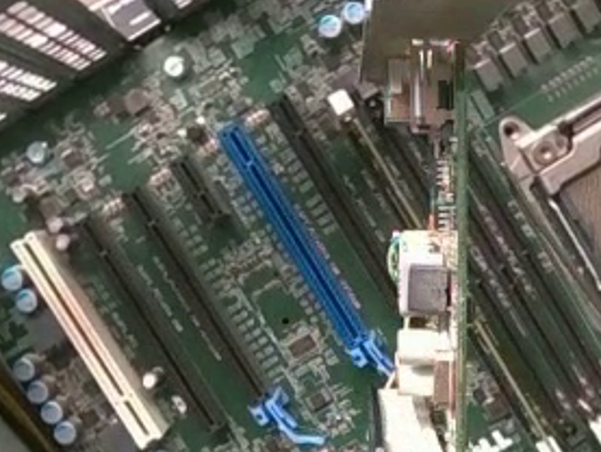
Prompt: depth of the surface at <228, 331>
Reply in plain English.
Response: Around 30.9 centimetres.

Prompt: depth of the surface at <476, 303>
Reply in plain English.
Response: Close to 30.9 centimetres.

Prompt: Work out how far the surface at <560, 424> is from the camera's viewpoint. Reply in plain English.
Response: 30.6 centimetres.

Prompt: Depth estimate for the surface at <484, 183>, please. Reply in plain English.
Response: Roughly 30.7 centimetres from the viewpoint.

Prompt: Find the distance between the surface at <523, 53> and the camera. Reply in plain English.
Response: The depth is 30.6 centimetres.

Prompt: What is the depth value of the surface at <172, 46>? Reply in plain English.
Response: Somewhere near 31.4 centimetres.

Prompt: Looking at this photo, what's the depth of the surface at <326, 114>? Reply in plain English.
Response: Maybe 31.1 centimetres.

